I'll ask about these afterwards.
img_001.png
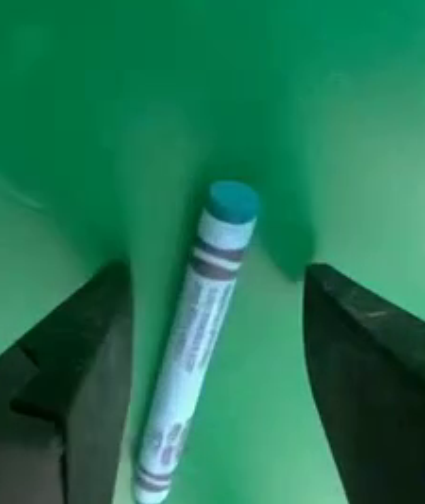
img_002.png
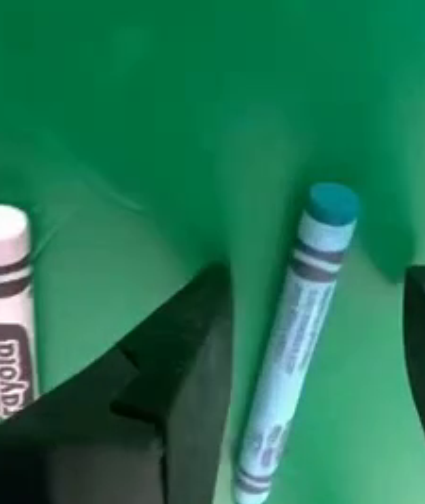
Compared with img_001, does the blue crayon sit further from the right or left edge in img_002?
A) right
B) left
B) left
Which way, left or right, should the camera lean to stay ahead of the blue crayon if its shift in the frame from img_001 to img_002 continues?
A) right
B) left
A) right
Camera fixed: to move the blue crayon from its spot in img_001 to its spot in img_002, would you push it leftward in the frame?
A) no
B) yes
A) no
